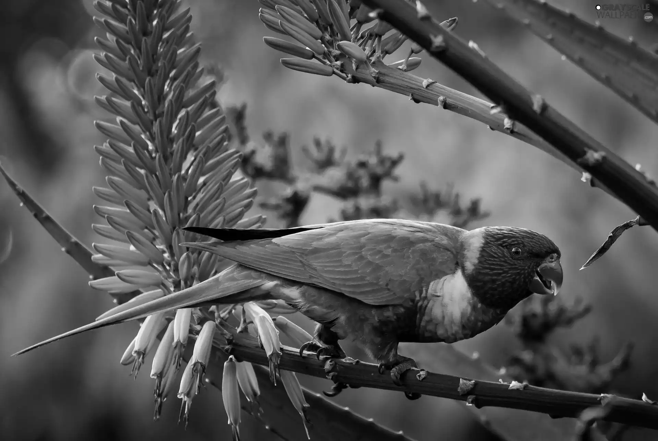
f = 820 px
From where this photo was taken, how far away is the parrot at column 373, row 282 (cm)? Just the number. Answer: 41.2
Give me the range from the camera to the surface at column 150, row 121. Answer in cm. Just the number. Answer: 38.4
What is the distance between the surface at column 148, row 10 and the parrot at column 373, row 282, measured point to point (cm)? Just the number. Answer: 16.9
At what distance from the camera does the surface at column 148, row 10 appear (cm)? Just the number. Answer: 37.2
Find the distance between the surface at column 174, row 64 and the camera. Answer in cm. Just the number. Answer: 37.8
what's the real distance the surface at column 150, row 121 to the surface at column 154, row 55
Answer in cm. Just the number. Answer: 3.1
Give the depth of the surface at column 154, row 55 relative to the camera. Answer in cm. Just the number. Answer: 37.6
